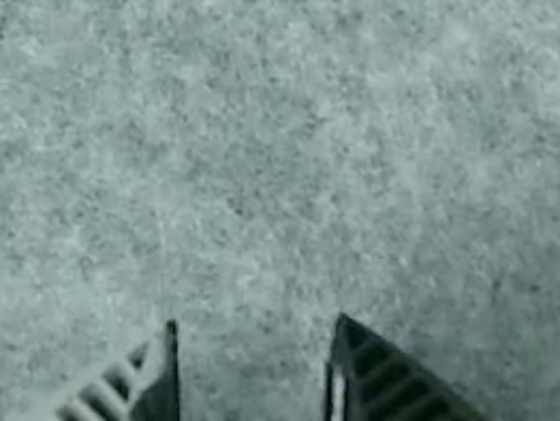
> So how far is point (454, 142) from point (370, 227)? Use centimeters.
2.0 cm
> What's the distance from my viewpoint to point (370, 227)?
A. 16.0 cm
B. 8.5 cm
A. 16.0 cm
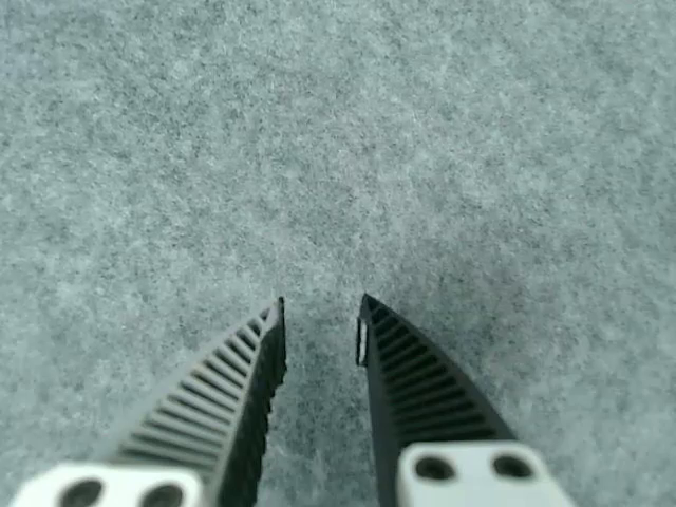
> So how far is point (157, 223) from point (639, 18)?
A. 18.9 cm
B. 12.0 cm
A. 18.9 cm
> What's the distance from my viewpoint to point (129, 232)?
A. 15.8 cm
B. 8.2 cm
A. 15.8 cm
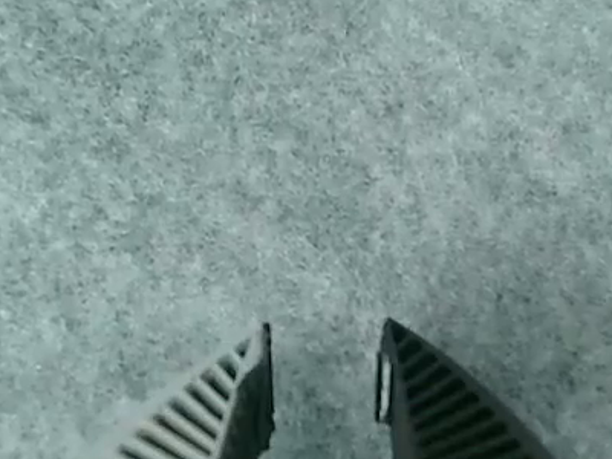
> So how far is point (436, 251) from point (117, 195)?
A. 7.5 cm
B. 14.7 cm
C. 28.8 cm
A. 7.5 cm
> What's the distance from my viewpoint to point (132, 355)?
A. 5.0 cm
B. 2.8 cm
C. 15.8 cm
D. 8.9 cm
C. 15.8 cm
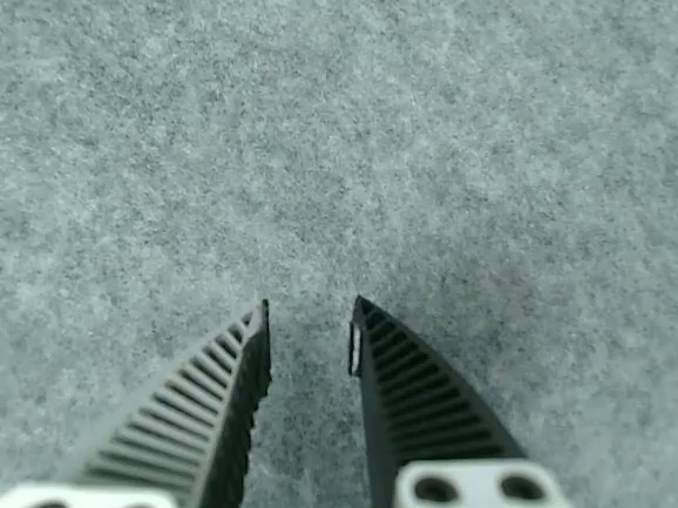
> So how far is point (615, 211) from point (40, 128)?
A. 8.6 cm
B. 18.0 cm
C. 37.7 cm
B. 18.0 cm
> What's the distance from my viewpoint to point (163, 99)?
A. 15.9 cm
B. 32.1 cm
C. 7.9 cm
A. 15.9 cm
